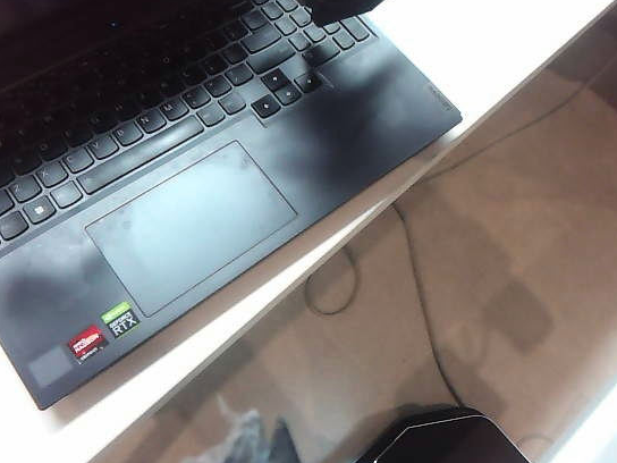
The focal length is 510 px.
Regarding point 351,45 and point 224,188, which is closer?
point 224,188

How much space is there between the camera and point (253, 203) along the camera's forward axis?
0.361 m

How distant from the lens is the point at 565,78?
1431mm

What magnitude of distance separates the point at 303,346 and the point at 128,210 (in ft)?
2.569

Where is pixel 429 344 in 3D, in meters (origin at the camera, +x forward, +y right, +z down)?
(1.105, 0.260, 0.243)

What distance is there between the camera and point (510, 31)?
473mm

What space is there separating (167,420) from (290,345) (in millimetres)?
279

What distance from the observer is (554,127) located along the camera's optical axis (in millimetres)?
1361

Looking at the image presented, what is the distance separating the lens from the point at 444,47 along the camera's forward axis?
18.07 inches

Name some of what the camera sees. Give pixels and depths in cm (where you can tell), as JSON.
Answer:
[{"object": "keypad", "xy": [113, 104], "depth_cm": 38.0}, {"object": "cable", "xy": [416, 271]}, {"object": "touchpad", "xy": [192, 224], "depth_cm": 35.1}]

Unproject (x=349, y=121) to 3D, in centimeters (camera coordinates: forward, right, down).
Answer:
(39.6, 3.2, -8.4)

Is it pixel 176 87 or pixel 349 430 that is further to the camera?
pixel 349 430

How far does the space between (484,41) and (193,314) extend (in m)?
0.350

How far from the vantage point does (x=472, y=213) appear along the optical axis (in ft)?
4.058

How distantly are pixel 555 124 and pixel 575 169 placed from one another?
5.48 inches

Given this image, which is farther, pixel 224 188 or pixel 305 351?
pixel 305 351

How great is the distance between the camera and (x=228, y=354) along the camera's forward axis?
106.6cm

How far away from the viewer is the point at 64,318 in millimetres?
320
